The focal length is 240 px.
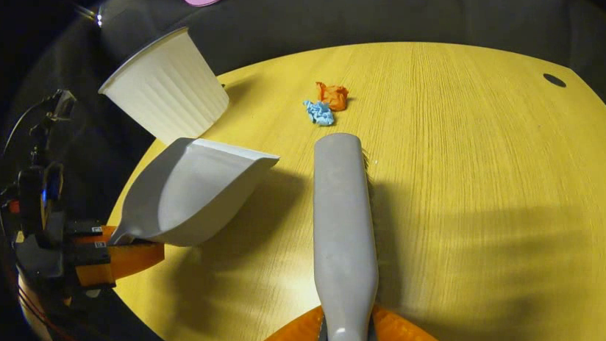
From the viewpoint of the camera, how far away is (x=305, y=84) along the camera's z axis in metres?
0.453

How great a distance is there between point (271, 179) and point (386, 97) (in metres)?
0.224

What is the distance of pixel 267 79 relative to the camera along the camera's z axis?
0.541 metres

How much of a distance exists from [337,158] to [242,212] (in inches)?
7.42

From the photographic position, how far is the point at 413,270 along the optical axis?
6.94 inches

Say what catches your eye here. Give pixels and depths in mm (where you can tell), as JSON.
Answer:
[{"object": "white ribbed bin", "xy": [169, 87], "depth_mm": 376}, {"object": "broom", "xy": [341, 223], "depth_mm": 124}, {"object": "desk", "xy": [499, 178], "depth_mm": 194}, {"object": "dustpan", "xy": [190, 189]}]

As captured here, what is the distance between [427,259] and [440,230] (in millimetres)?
34

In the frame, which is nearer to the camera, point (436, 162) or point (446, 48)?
point (436, 162)

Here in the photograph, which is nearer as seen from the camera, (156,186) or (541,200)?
(541,200)

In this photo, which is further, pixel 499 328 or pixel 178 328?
pixel 178 328

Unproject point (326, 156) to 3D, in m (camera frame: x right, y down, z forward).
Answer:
(0.016, -0.011, 0.158)

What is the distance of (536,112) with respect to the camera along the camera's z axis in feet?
0.736

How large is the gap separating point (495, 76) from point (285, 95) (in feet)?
1.327

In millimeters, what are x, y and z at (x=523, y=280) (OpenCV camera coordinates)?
(197, 105, 121)

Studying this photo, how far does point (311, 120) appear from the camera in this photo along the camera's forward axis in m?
0.355

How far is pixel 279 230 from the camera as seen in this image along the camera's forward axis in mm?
259

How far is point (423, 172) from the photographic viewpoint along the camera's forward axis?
0.237m

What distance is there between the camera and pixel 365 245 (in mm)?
115
